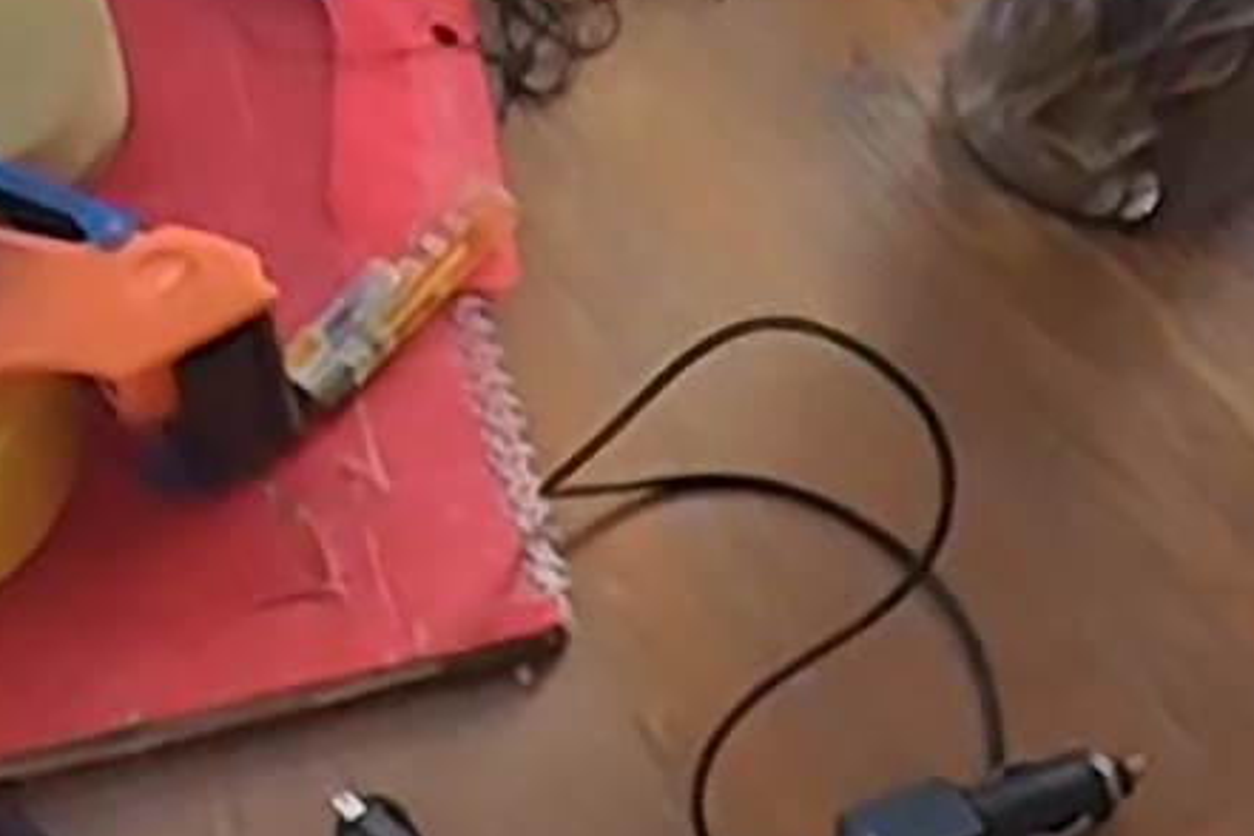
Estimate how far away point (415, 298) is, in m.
0.591
